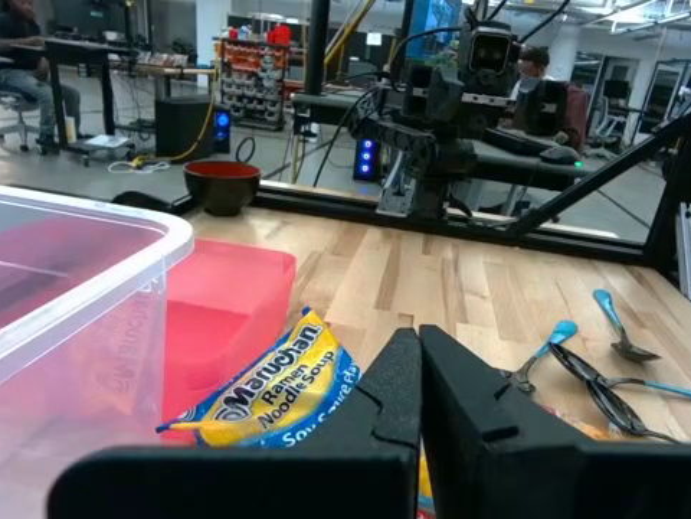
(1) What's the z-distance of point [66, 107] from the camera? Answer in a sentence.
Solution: The camera is separated from point [66, 107] by 420.7 centimeters.
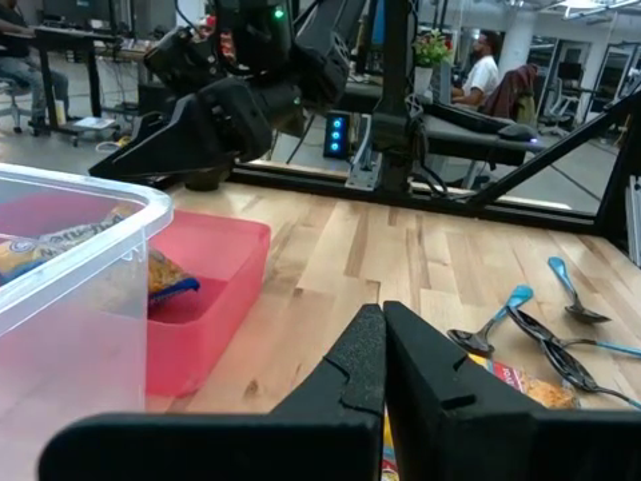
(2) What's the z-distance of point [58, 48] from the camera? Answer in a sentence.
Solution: The camera is separated from point [58, 48] by 401.9 centimeters.
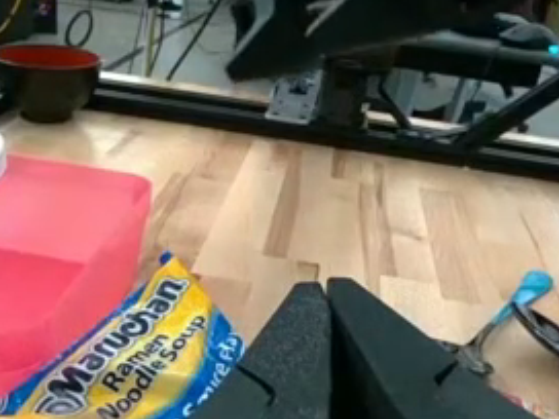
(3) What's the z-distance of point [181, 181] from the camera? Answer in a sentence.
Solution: The camera is separated from point [181, 181] by 62.0 centimeters.
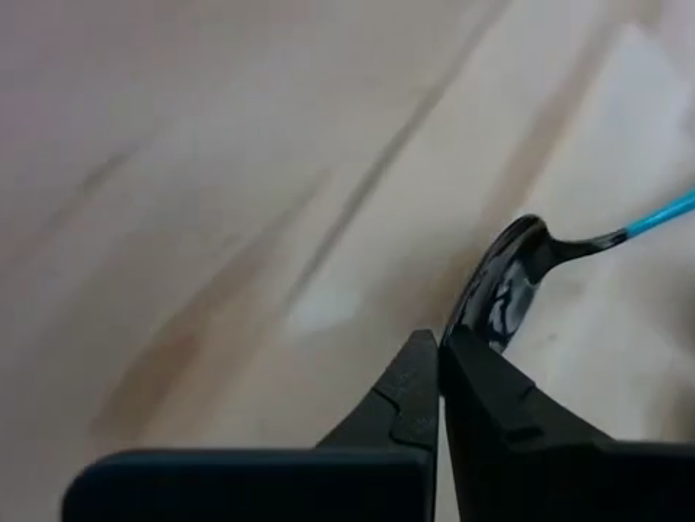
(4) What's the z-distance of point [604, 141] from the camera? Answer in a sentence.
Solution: The camera is separated from point [604, 141] by 16.5 centimeters.
